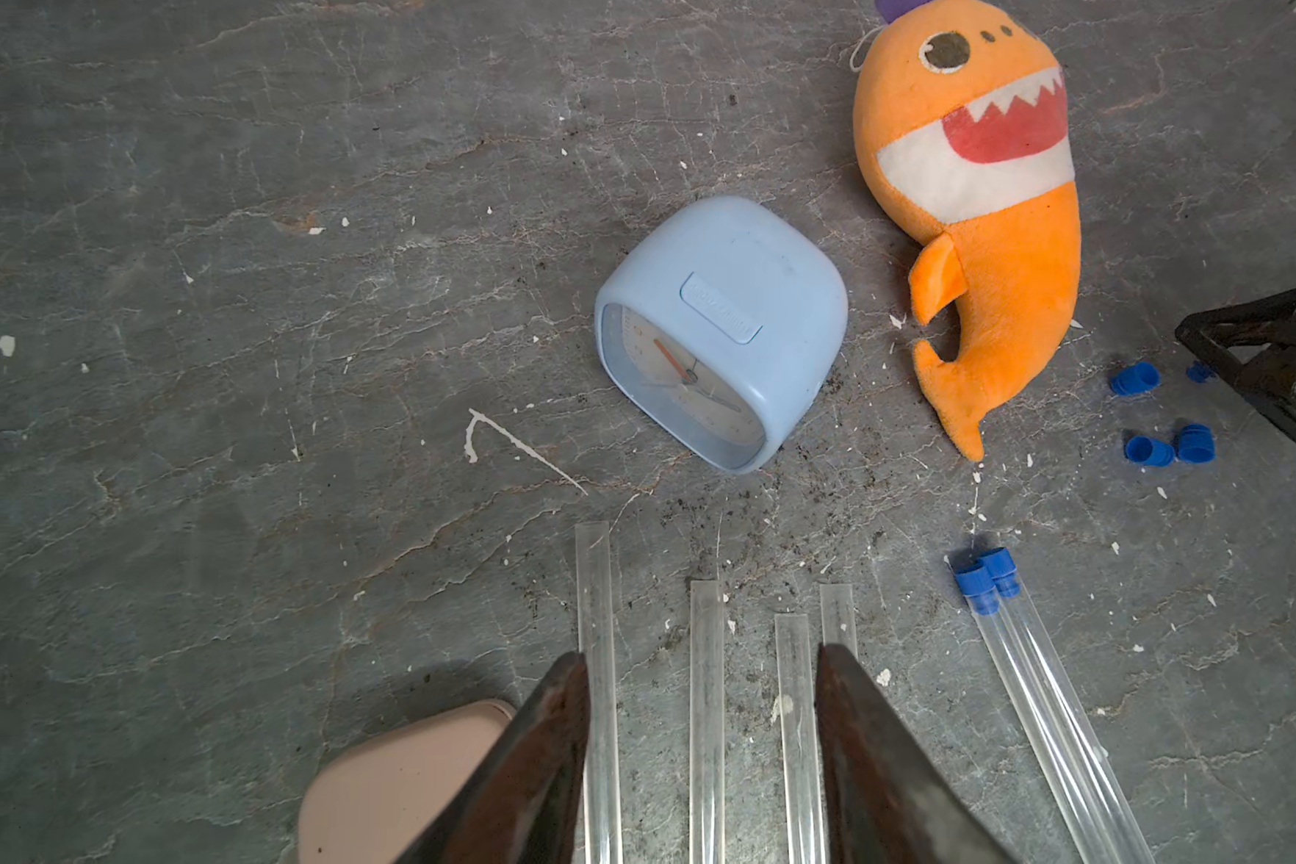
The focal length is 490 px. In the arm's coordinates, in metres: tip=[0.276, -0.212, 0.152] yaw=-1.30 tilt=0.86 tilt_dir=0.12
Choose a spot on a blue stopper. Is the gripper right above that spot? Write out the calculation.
Blue stopper: at (1146, 452)
Spot straight below the gripper: (651, 643)
Offset right in the image: about 0.282 m
Offset up in the image: about 0.091 m
Image right, in the arm's axes = (cos(yaw), sin(yaw)) = (cos(-1.30), sin(-1.30)) = (0.267, -0.964)
Image up, in the arm's axes = (-sin(yaw), cos(yaw)) = (0.964, 0.267)
Move = offset right * image right + offset up * image up = 0.282 * (0.267, -0.964) + 0.091 * (0.964, 0.267) = (0.163, -0.248) m
New position = tip + move = (0.276, -0.212) + (0.163, -0.248) = (0.439, -0.460) m
Length of the move = sqrt(0.163^2 + (-0.248)^2) = 0.297 m
Lined up (within 0.02 m)? 0.297 >= 0.02, so no
